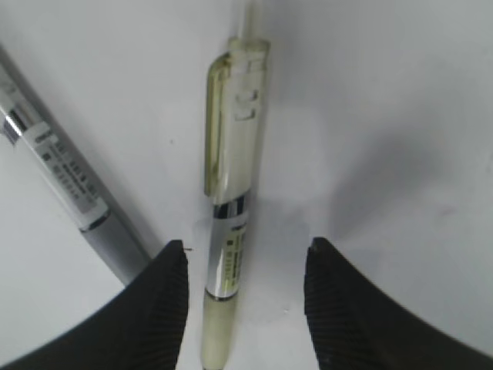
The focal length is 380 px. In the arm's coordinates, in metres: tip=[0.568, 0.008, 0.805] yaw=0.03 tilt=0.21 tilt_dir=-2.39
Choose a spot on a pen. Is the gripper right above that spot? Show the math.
Pen: pixel (28, 132)
Where the gripper would land: (244, 247)
Offset right in the image ≈ -0.063 m
Offset up in the image ≈ 0.036 m
Image right, in the arm's axes = (cos(yaw), sin(yaw)) = (cos(0.03), sin(0.03)) = (1.000, 0.030)
Image up, in the arm's axes = (-sin(yaw), cos(yaw)) = (-0.030, 1.000)
Move = offset right × image right + offset up × image up = -0.063 × (1.000, 0.030) + 0.036 × (-0.030, 1.000) = (-0.064, 0.034) m
Goal = tip + move = (0.568, 0.008) + (-0.064, 0.034) = (0.504, 0.042) m
Length of the move = √((-0.064)² + 0.034²) = 0.072 m
Lined up (within 0.02 m)? 0.072 ≥ 0.02, so no
